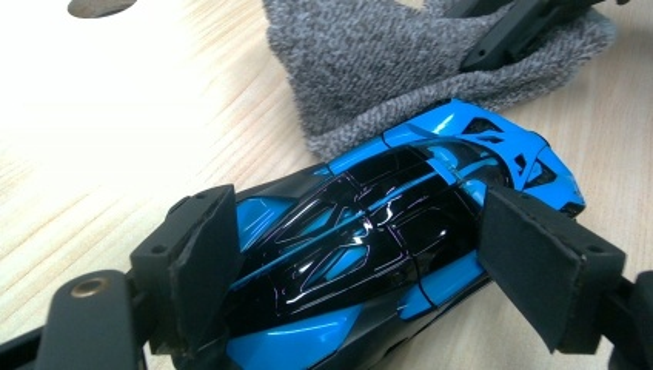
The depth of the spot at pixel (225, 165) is 152 mm.
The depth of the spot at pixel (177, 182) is 147 mm.
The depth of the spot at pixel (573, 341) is 61 mm.
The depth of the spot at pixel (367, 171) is 108 mm.
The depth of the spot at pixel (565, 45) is 141 mm.
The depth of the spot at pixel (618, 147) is 154 mm.
